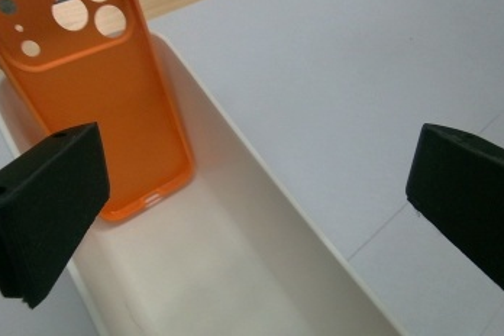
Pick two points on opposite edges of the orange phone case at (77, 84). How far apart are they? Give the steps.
Physical span: about 7.5 cm
Opposite edges: (32, 112), (149, 41)
Span in the image = sqrt((149 - 32)^2 + (112 - 41)^2) = 137 px
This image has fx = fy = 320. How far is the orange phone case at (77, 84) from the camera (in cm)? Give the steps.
Distance from the camera = focal length * physical span / span in the image = 320 * 7.5 / 137 = 17.5 cm
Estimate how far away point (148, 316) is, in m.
0.197
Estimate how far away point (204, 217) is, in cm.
23.1
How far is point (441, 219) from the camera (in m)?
0.081
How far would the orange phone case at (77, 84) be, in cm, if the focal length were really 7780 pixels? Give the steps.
Distance from the camera = focal length * physical span / span in the image = 7780 * 7.5 / 137 = 425.9 cm
